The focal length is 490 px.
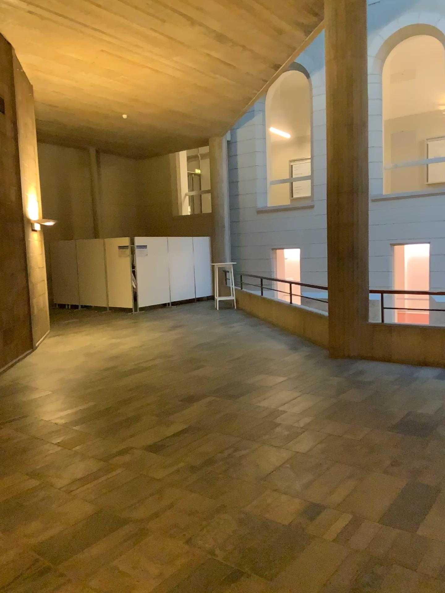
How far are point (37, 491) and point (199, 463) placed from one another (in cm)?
109

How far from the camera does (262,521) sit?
276cm

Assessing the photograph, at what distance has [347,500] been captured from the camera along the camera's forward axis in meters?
2.95

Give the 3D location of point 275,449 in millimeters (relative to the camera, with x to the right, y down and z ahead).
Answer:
(411, 1208, 3732)

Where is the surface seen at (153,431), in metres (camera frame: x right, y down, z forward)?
(-0.58, 1.19, 4.16)

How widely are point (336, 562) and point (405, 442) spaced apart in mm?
1630

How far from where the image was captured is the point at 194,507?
9.60ft

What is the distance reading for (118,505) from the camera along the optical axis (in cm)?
298

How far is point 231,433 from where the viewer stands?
408cm

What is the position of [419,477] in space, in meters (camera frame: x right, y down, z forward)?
(1.29, 1.22, 3.21)

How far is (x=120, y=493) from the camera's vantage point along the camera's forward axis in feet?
10.2

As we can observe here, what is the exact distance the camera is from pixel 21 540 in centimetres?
265

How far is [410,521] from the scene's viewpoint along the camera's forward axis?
2.71 m

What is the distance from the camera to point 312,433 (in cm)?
402
